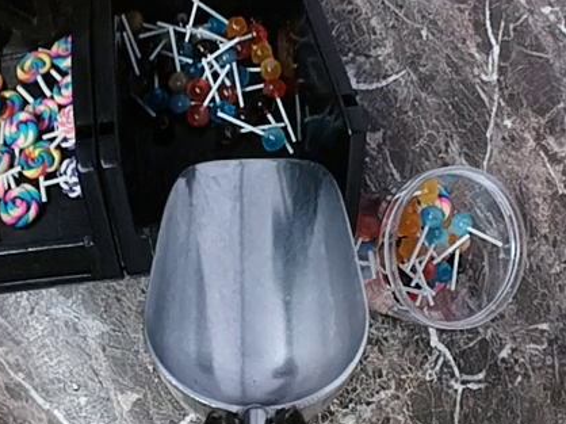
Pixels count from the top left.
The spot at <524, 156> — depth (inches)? 13.7 in
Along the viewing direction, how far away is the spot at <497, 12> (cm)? 35.8 cm
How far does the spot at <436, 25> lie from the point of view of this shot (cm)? 34.3 cm
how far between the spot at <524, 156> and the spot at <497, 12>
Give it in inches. 5.1 in
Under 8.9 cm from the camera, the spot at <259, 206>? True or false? False
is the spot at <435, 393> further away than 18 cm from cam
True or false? True
